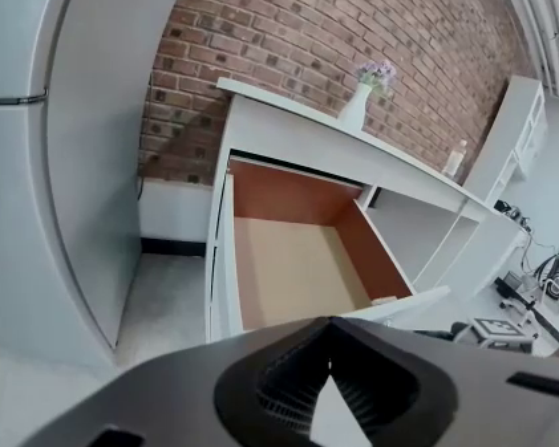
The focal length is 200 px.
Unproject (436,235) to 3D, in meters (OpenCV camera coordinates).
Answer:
(0.644, 0.053, 0.668)

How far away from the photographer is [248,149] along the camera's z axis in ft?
1.019

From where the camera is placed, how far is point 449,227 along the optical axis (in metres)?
0.612

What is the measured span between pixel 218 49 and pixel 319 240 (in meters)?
0.752

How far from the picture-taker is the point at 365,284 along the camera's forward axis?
0.371 m

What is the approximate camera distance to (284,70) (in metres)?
0.680

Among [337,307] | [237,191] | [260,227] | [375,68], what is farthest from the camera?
[375,68]

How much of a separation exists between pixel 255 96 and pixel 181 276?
2.802 feet

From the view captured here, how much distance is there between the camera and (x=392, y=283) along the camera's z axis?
31.2cm

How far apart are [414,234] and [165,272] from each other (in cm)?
113.3

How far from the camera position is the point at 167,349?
589mm

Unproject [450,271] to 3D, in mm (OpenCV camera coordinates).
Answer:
(1386, 414, 1243)

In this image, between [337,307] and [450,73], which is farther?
[450,73]

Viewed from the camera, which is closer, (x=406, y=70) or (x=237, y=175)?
(x=237, y=175)

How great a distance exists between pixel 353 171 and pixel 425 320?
111.8 centimetres

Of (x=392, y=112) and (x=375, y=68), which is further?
(x=392, y=112)

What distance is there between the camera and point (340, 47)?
647 mm

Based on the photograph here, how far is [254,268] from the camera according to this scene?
354 mm

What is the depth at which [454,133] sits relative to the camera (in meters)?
0.988

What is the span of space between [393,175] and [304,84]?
58.5 centimetres

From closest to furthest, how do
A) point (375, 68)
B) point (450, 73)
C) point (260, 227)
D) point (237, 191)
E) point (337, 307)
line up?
point (337, 307) → point (237, 191) → point (260, 227) → point (375, 68) → point (450, 73)

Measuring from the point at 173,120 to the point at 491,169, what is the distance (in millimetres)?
2024

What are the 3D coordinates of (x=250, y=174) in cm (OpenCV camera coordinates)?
(-5.2, -8.5, 35.0)
